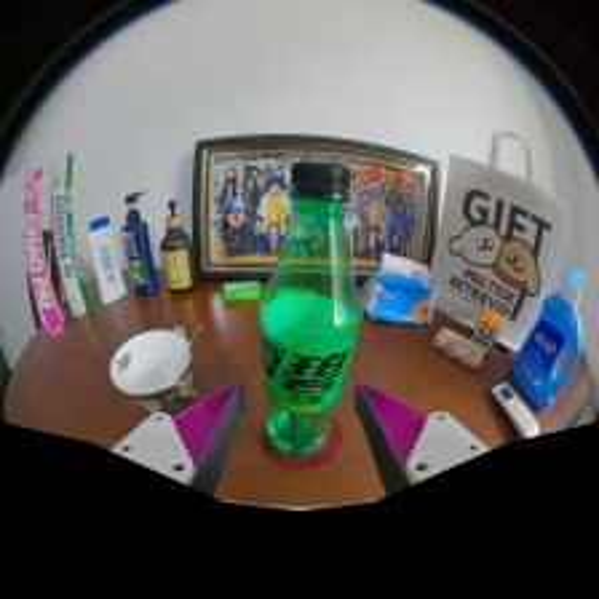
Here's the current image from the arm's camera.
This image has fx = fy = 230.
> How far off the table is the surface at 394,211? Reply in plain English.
Its height is 18.8 centimetres.
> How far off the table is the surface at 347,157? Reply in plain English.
Its height is 30.7 centimetres.
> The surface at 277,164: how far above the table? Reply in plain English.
It's 27.7 centimetres up.
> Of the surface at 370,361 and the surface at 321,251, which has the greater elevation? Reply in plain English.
The surface at 321,251 is higher.
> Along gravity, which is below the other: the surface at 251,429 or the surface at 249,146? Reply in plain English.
The surface at 251,429 is lower.
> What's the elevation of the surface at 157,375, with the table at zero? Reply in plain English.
It's 4.4 centimetres up.
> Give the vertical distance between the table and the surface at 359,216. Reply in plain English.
It's 16.6 centimetres up.
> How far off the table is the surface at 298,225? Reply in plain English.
It's 21.9 centimetres up.
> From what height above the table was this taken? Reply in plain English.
The camera is at 24.2 centimetres.
